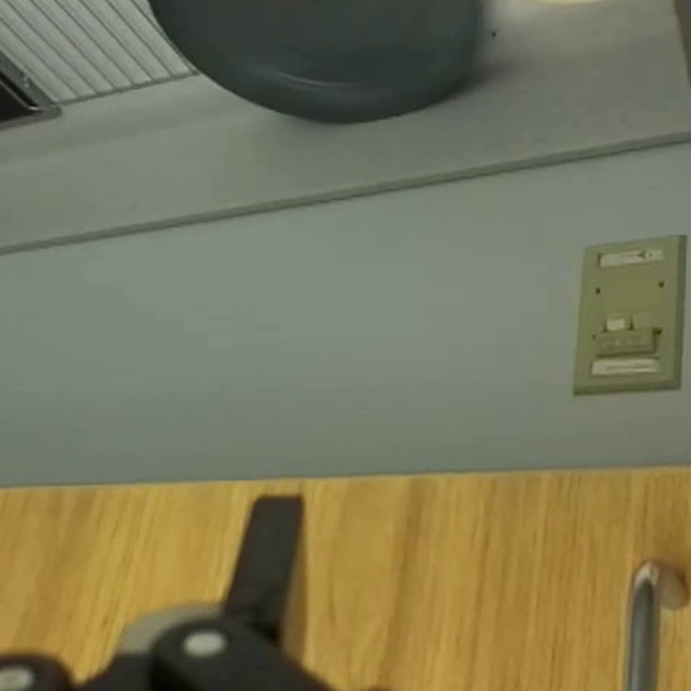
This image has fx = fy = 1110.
quick one: does the beige switch plate at pixel (629, 273) move right or left to get to the dark plate at pixel (347, 56)?
left

In screen terms, is the beige switch plate at pixel (629, 273) up or down from the dark plate at pixel (347, 56)?
down

Is the width of the beige switch plate at pixel (629, 273) greater than 0.03 m? (Y/N)
Y.

